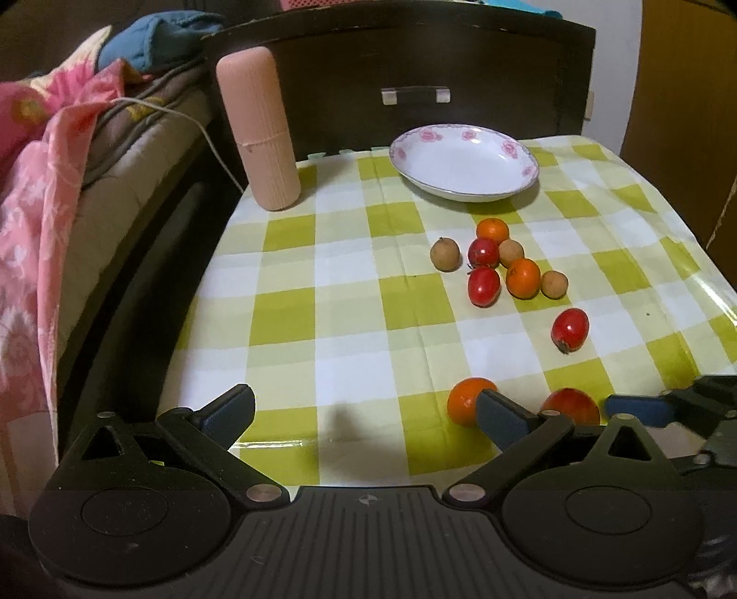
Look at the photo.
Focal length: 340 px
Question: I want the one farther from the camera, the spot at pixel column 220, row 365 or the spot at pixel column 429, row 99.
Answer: spot at pixel column 429, row 99

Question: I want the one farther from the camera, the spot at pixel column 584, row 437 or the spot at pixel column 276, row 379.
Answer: spot at pixel column 276, row 379

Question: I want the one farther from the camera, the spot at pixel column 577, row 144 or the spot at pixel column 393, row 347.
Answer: spot at pixel column 577, row 144

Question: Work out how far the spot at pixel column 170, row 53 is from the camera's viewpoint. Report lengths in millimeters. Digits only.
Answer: 304

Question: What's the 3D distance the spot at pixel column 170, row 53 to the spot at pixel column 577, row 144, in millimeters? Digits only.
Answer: 619

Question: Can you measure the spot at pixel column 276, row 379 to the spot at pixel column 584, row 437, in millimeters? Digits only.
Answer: 217

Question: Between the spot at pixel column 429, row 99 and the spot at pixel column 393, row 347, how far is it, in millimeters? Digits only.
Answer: 348

